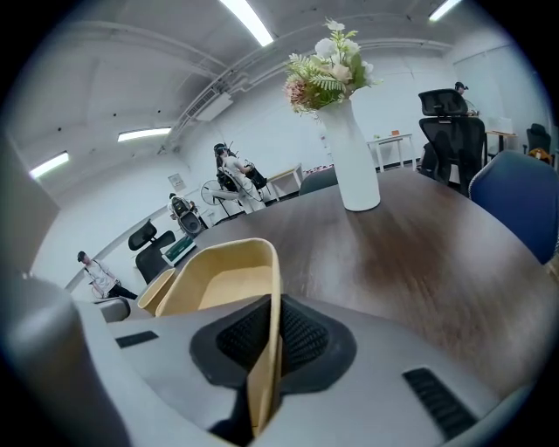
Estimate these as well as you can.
**Question:** Would you say the spot at pixel (309, 196) is behind the spot at pixel (311, 252), depth-wise, from the camera's view?
**Answer:** yep

**Question:** Which sits further from the lens, the spot at pixel (332, 119) or the spot at pixel (375, 202)?
**Answer:** spot at pixel (375, 202)

**Question:** Can you tell how far the tub at (223, 283) is from the camera? (Unit: centimeters)
**Answer:** 14.6

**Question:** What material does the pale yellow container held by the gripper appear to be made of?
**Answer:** Plastic

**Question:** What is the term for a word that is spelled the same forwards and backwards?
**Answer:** A palindrome

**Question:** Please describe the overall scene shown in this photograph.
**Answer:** The photograph shows a bright indoor workspace with white walls, fluorescent ceiling lights and exposed pipes, seen through a wide-angle lens. A brown table holding a vase of flowers fills much of the view, with the gripper and a pale yellow container in the foreground. Several people, office chairs and white tables can be seen in the background.

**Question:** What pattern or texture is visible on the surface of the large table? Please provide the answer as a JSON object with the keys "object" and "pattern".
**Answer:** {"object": "table", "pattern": "wood grain"}

